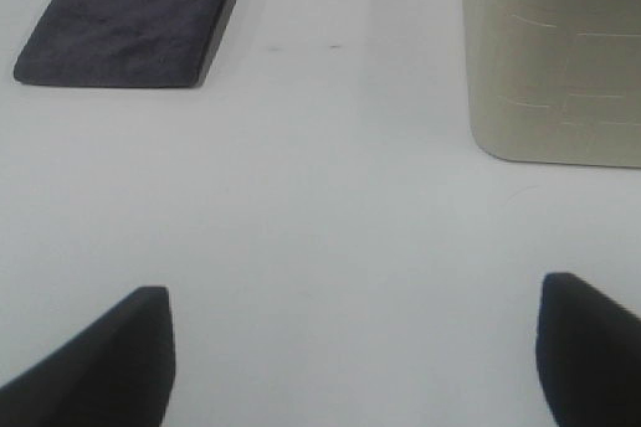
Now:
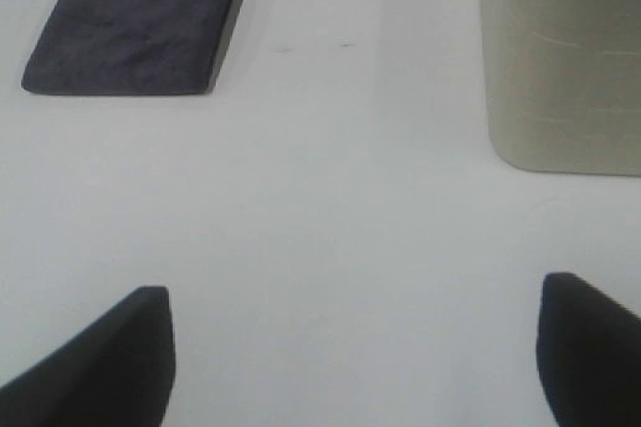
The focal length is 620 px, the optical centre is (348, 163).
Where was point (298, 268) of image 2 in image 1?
[284, 250]
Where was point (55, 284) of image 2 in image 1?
[38, 262]
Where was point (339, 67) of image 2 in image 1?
[327, 66]
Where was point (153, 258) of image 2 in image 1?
[138, 239]
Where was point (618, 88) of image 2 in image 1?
[594, 73]
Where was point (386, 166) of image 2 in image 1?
[372, 156]
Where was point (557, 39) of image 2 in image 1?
[536, 20]
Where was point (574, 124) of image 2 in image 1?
[553, 111]
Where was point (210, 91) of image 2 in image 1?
[200, 85]
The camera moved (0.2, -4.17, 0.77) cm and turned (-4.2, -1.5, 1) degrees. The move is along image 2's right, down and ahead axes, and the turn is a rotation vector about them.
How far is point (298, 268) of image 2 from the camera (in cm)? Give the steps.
In image 1: (284, 250)
Lens distortion: small
Without the rotation = (284, 250) rotated by (4.2, 1.5, -1) degrees = (302, 205)
Disparity in y = 205 - 268 = -63 px
Pixels from centre = 205 - 163 = 42 px
Depth = (focal length * move down - pixels from centre * move ahead) / disparity = (620 * (-4.17) - 42 * 0.77) / (-63) = (-2585.4 - 32.34) / (-63) = -2617.74 / (-63) = 41.6 cm
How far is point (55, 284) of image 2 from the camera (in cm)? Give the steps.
In image 1: (38, 262)
Lens distortion: small
Without the rotation = (38, 262) rotated by (4.2, 1.5, -1) degrees = (62, 220)
Disparity in y = 220 - 284 = -64 px
Pixels from centre = 220 - 163 = 57 px
Depth = (focal length * move down - pixels from centre * move ahead) / disparity = (620 * (-4.17) - 57 * 0.77) / (-64) = (-2585.4 - 43.89) / (-64) = -2629.29 / (-64) = 41.1 cm
